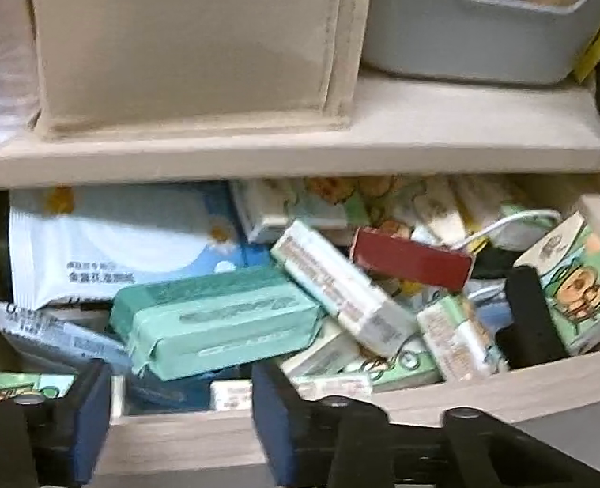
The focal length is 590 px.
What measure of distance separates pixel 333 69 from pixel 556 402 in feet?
0.495

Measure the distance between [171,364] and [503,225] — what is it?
0.607ft

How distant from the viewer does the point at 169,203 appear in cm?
26.8

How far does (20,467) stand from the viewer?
6.9cm

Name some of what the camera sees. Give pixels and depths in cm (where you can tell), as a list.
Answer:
- wooden drawer [192,436]
- dark red card box [409,256]: 27.0 cm
- green soap-like pack [216,321]
- black strap [530,312]: 26.4 cm

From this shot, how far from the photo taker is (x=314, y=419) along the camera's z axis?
0.323 feet

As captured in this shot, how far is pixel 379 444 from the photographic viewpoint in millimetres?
85

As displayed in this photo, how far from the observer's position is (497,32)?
274 mm

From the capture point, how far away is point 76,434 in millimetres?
85

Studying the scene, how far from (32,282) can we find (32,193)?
4.5 centimetres

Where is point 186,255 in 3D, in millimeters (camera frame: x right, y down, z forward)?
(-49, 5, 255)

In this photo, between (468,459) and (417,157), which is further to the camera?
(417,157)

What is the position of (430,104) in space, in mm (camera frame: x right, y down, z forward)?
(65, -67, 280)

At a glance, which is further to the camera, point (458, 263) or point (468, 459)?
point (458, 263)

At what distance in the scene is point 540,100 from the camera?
306mm

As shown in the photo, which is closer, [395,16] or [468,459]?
[468,459]

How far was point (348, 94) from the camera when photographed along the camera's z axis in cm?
24.1

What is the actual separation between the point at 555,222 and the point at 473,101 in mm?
82
